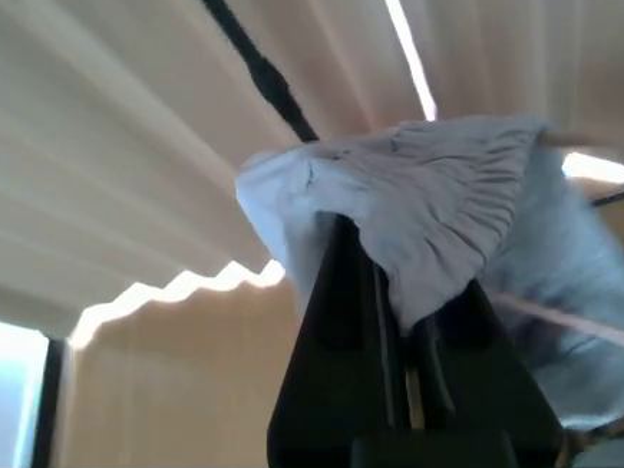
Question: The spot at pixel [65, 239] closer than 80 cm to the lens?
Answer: nope

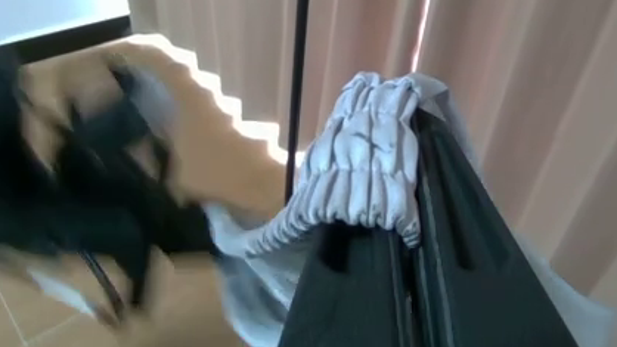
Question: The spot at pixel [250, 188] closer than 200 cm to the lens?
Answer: yep

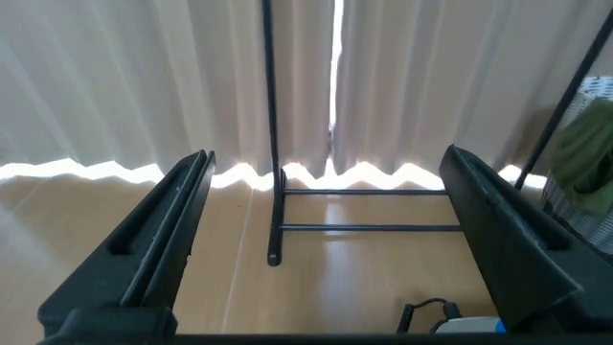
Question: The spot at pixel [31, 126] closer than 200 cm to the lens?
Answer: yep

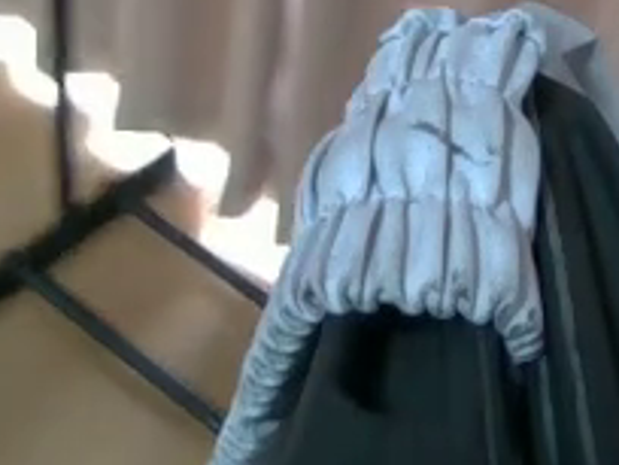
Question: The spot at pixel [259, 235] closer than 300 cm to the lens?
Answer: yep

